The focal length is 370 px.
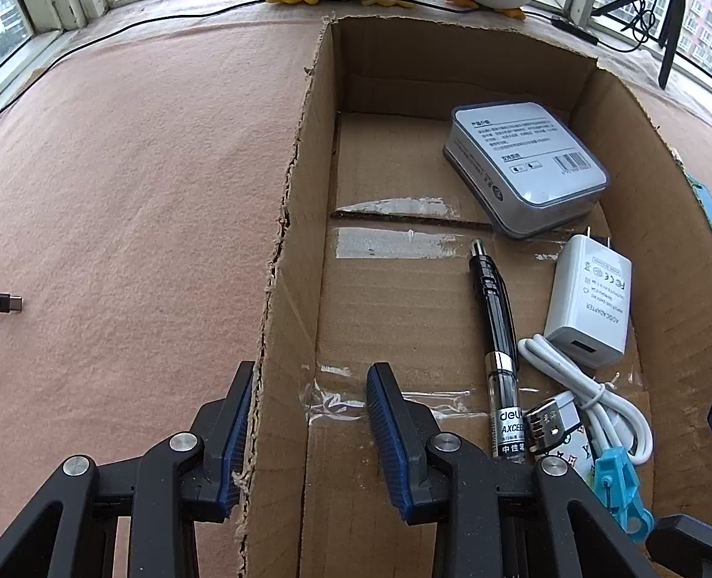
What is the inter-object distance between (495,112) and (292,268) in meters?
0.141

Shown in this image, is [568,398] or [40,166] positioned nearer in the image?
[568,398]

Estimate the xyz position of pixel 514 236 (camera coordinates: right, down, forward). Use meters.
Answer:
(0.073, -0.023, 0.157)

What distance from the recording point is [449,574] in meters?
0.047

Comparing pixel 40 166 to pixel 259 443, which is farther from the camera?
pixel 40 166

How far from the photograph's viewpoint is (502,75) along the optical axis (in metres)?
0.172

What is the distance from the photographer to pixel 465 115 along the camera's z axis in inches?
6.37

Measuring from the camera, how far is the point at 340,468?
11.6 cm

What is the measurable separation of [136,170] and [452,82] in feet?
0.620

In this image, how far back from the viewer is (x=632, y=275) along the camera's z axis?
135 millimetres

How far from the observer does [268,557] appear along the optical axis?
6.7 centimetres

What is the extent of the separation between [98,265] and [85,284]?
0.012 metres

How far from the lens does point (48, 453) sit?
0.108 metres

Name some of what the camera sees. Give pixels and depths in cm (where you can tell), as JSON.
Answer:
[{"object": "cardboard box", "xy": [289, 226], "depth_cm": 9.4}, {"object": "blue clip", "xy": [615, 489]}, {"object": "tripod", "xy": [672, 23]}]

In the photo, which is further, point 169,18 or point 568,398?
point 169,18

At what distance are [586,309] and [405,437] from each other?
9.2 centimetres

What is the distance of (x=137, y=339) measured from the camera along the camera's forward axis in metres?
0.136

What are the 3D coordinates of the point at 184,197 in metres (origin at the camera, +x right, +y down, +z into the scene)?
(-0.087, -0.047, 0.170)
